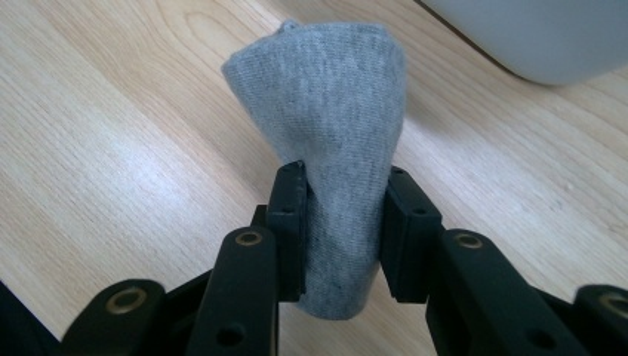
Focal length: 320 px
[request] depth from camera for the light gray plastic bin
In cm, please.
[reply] 11.0
